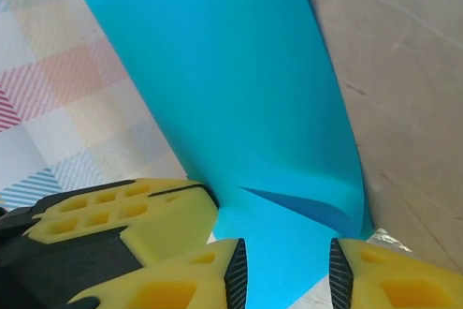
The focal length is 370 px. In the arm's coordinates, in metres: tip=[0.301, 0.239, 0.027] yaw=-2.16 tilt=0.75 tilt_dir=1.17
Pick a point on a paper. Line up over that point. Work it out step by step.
Paper: pixel (222, 52)
Spot straight below the gripper: (328, 218)
Error right in the image ≈ -0.037 m
Error up in the image ≈ 0.040 m
Image right, in the arm's axes = (cos(yaw), sin(yaw)) = (cos(-2.16), sin(-2.16)) = (-0.556, -0.831)
Image up, in the arm's axes = (-sin(yaw), cos(yaw)) = (0.831, -0.556)
Move = error right × image right + error up × image up = -0.037 × (-0.556, -0.831) + 0.040 × (0.831, -0.556) = (0.054, 0.009) m
Goal = tip + move = (0.301, 0.239) + (0.054, 0.009) = (0.355, 0.248) m
Length of the move = √(0.054² + 0.009²) = 0.055 m
Lined up before moving (within 0.02 m)? 0.055 ≥ 0.02, so no
